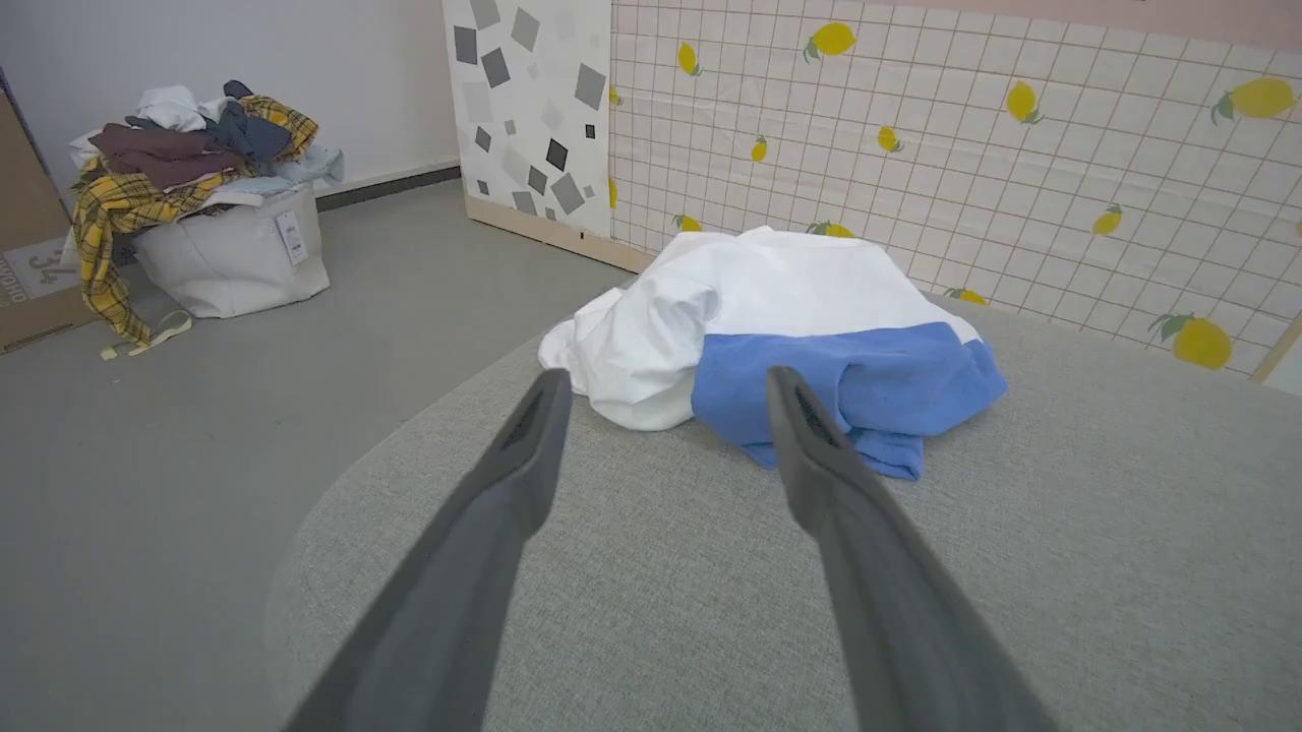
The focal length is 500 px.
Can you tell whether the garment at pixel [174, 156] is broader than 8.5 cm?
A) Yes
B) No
A
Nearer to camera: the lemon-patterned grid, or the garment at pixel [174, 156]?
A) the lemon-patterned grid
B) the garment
A
